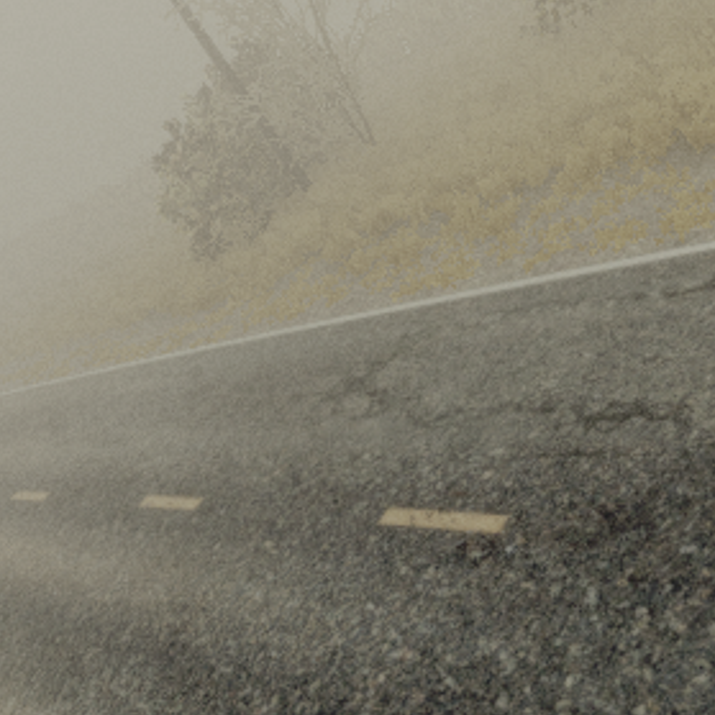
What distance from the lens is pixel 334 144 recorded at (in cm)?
2213

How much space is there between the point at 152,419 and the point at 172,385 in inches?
40.7

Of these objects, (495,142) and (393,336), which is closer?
(393,336)

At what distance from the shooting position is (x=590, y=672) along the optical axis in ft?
15.5

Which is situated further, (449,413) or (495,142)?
(495,142)

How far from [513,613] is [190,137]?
16727 millimetres

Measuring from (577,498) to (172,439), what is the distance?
7.94 meters

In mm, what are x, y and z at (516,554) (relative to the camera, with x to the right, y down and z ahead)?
(1209, 1477, 5951)

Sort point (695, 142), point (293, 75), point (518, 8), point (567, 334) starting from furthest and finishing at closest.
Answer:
point (518, 8) → point (293, 75) → point (695, 142) → point (567, 334)

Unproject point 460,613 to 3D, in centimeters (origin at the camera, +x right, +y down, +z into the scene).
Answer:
(78, 188, 588)

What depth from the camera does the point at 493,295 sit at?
32.5 feet

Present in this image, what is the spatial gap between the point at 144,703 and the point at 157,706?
0.23 metres

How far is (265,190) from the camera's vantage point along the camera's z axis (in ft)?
68.7

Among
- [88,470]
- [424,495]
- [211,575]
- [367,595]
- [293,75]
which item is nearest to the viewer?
[367,595]

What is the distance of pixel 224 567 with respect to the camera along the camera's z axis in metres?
8.69

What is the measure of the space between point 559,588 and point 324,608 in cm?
236

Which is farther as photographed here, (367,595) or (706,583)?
(367,595)

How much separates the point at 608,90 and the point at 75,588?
10.4 metres

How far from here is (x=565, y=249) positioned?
10.0 metres

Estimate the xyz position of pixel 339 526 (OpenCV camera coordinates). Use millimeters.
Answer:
(-113, 1608, 7854)

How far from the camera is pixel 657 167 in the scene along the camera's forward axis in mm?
10222

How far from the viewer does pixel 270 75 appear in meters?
22.2

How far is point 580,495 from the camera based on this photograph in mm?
5982
